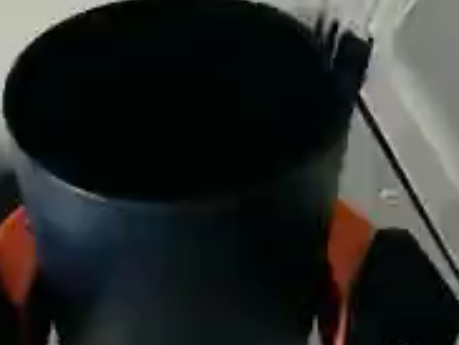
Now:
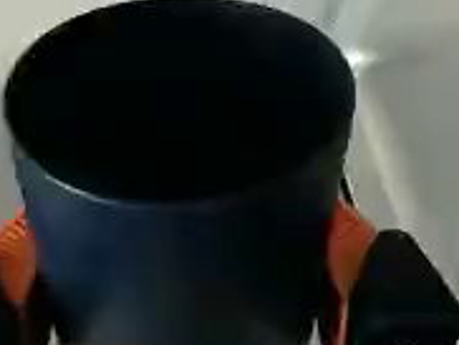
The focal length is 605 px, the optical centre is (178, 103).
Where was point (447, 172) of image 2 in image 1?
out of view
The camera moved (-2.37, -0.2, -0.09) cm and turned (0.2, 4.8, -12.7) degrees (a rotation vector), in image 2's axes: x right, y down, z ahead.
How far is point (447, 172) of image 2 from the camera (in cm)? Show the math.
In image 1: out of view, so can't triangulate
Depth ≈ 39.8 cm
